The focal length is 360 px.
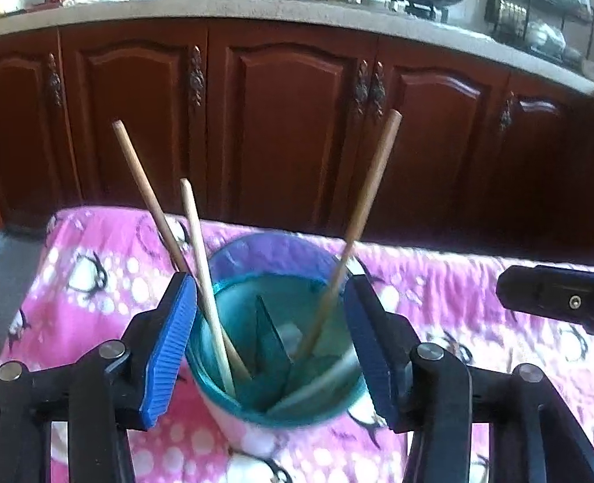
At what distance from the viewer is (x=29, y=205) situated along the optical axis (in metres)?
0.95

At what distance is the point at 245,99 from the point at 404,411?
2.738 ft

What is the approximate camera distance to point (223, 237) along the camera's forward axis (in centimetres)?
36.7

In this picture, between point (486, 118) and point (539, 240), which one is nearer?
point (486, 118)

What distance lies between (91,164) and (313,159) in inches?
24.69

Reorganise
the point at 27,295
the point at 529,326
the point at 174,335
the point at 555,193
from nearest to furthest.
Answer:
1. the point at 174,335
2. the point at 27,295
3. the point at 529,326
4. the point at 555,193

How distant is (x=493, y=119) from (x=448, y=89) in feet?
0.58

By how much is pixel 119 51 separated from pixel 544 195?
1.37m

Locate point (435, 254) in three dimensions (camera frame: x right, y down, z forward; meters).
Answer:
(0.155, 0.017, 0.382)

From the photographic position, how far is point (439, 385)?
7.2 cm

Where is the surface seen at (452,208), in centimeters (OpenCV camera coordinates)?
(48.0, -9.2, 103.1)

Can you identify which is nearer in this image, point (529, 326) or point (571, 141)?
point (529, 326)

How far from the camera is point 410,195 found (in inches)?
39.30

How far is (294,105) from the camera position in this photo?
82.2 centimetres

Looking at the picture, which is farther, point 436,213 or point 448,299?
point 436,213

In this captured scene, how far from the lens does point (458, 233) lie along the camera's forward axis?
1.10 meters

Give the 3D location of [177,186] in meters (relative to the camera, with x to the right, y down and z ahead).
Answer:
(-0.331, -0.149, 0.946)

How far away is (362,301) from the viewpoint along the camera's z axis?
10.7 cm

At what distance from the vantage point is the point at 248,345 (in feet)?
0.82

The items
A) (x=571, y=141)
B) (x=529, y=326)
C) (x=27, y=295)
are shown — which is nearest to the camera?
(x=27, y=295)

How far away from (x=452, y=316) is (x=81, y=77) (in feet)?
3.08

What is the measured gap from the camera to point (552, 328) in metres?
0.35

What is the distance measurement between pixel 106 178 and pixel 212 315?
89.7cm
